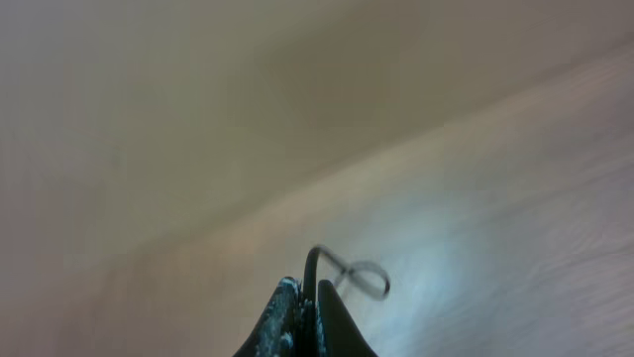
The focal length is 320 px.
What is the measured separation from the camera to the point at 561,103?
0.48 m

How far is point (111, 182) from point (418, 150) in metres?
0.45

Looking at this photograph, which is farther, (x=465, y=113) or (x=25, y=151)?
(x=465, y=113)

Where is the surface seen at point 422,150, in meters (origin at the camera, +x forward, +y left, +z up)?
(0.524, -0.177, 0.043)

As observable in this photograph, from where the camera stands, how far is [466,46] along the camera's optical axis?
403mm

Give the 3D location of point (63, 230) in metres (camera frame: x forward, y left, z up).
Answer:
(0.470, 0.370, -0.079)

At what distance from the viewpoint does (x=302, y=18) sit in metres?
0.31

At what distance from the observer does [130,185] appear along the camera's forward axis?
0.43 metres

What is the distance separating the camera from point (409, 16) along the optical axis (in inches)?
13.45

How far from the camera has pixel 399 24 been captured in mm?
346

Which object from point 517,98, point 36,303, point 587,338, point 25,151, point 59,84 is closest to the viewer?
point 59,84

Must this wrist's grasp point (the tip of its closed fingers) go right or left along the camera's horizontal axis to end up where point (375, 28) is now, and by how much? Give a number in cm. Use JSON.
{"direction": "right", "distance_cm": 6.6}

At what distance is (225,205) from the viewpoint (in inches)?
21.45

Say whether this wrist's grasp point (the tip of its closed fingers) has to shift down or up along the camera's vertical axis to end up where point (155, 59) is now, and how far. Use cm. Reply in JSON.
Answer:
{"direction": "up", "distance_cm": 14.4}

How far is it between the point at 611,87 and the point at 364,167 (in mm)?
378

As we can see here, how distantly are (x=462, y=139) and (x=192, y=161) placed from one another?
16.05 inches

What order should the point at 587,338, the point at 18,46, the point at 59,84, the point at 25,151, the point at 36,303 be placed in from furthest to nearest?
the point at 36,303 → the point at 587,338 → the point at 25,151 → the point at 59,84 → the point at 18,46

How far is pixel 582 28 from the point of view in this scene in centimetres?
44.0

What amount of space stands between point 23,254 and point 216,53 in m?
0.46

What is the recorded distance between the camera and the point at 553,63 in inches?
19.13

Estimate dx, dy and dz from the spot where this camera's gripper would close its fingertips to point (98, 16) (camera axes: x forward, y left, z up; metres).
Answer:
(0.160, 0.173, 0.163)

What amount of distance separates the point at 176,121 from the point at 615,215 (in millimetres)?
551

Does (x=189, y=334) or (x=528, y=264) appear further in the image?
(x=189, y=334)

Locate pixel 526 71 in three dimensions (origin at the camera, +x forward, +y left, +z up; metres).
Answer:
(0.481, -0.321, 0.158)

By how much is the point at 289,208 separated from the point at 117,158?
27.5cm

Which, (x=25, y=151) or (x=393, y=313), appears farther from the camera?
(x=393, y=313)

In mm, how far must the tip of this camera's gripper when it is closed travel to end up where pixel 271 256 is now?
458
